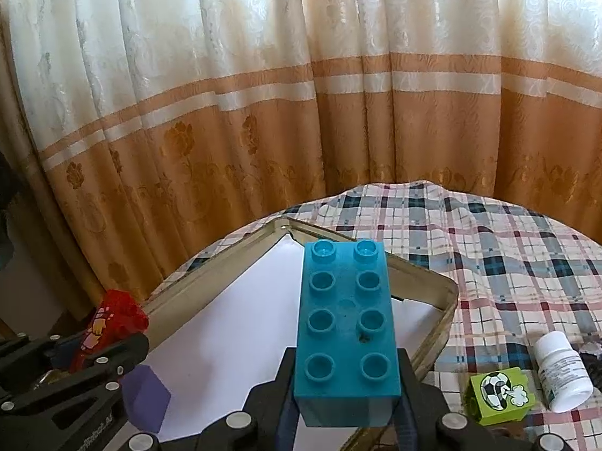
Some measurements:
A person stands across from the camera looking straight at it. To that person, is the green cube at (495, 398) on the left or right side of the blue brick at (346, 366)?
Answer: left
Scanning the photo from left to right, which object comes up first: the blue brick at (346, 366) or the green cube at (495, 398)?
Answer: the blue brick
If both were identical tools, which would look larger to this wrist camera, the green cube at (495, 398) or the blue brick at (346, 366)?
Answer: the blue brick
